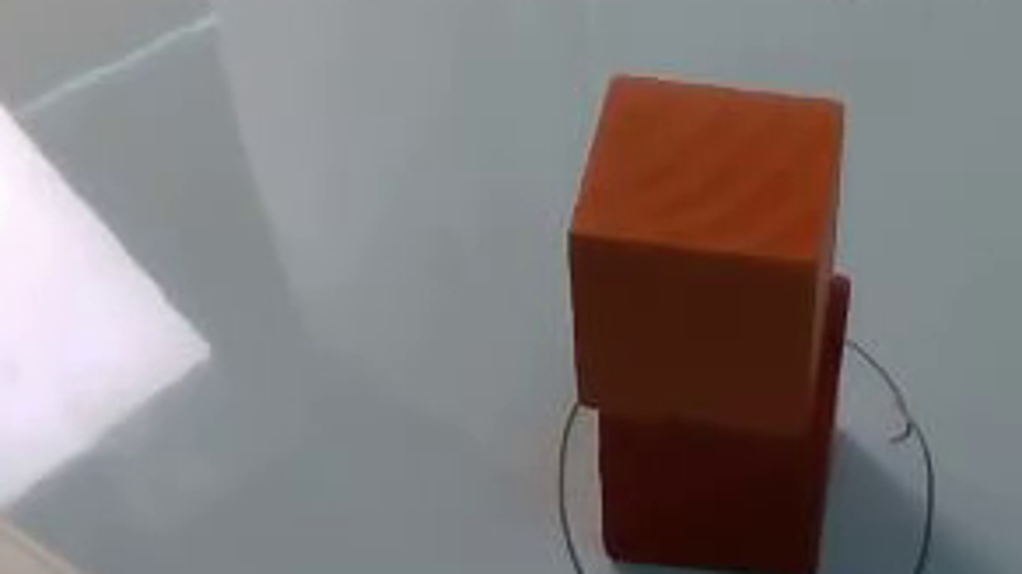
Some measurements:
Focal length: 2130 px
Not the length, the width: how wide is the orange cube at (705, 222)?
4.9 centimetres

